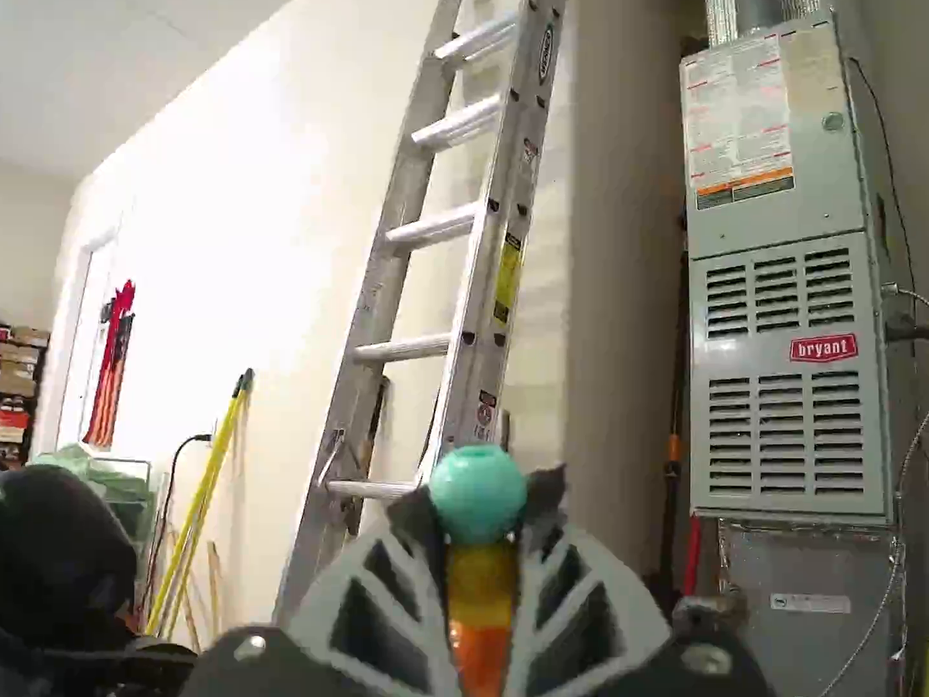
A gripper closing on the teal end segment needs an opening of about 1.5 cm.
Along the camera's viewing axis, the teal end segment is 9.6 cm out.
